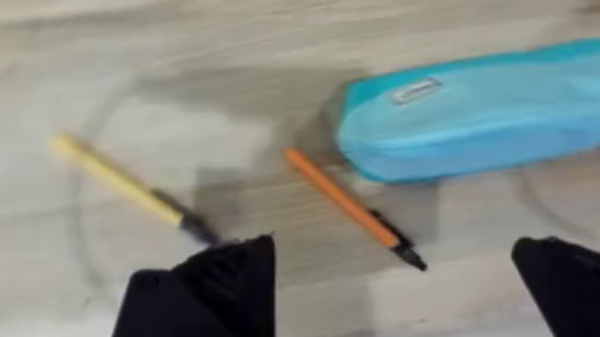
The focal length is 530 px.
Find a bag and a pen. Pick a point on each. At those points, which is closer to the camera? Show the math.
Bag: pixel (503, 110), depth ≈ 32.0 cm
Pen: pixel (369, 219), depth ≈ 41.1 cm
Compare the depths: 32.0 < 41.1
Answer: bag
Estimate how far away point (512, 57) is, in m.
0.394
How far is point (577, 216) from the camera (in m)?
0.431
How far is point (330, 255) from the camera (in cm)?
42.2
